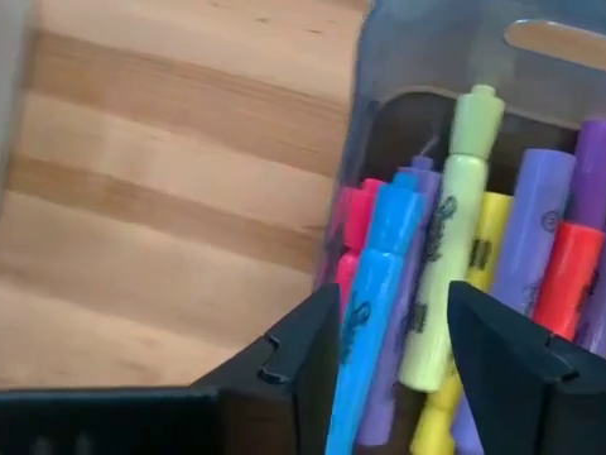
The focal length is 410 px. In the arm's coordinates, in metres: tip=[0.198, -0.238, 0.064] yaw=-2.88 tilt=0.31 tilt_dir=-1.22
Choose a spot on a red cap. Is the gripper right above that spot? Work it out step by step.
Red cap: at (361, 196)
Going straight down, the gripper lands at: (391, 272)
Offset right in the image ≈ -0.011 m
Offset up in the image ≈ 0.028 m
Image right, in the arm's axes = (cos(yaw), sin(yaw)) = (cos(-2.88), sin(-2.88)) = (-0.966, -0.259)
Image up, in the arm's axes = (-sin(yaw), cos(yaw)) = (0.259, -0.966)
Move = offset right × image right + offset up × image up = -0.011 × (-0.966, -0.259) + 0.028 × (0.259, -0.966) = (0.018, -0.024) m
New position = tip + move = (0.198, -0.238) + (0.018, -0.024) = (0.216, -0.262) m
Length of the move = √(0.018² + (-0.024)²) = 0.030 m
Lined up (within 0.02 m)? 0.030 ≥ 0.02, so no
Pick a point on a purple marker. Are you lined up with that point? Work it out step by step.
Purple marker: at (379, 415)
Going straight down, the gripper lands at: (391, 272)
Offset right in the image ≈ -0.004 m
Offset up in the image ≈ -0.062 m
Image right, in the arm's axes = (cos(yaw), sin(yaw)) = (cos(-2.88), sin(-2.88)) = (-0.966, -0.259)
Image up, in the arm's axes = (-sin(yaw), cos(yaw)) = (0.259, -0.966)
Move = offset right × image right + offset up × image up = -0.004 × (-0.966, -0.259) + (-0.062) × (0.259, -0.966) = (-0.012, 0.061) m
New position = tip + move = (0.198, -0.238) + (-0.012, 0.061) = (0.186, -0.177) m
Length of the move = √((-0.012)² + 0.061²) = 0.062 m
Lined up (within 0.02 m)? 0.062 ≥ 0.02, so no
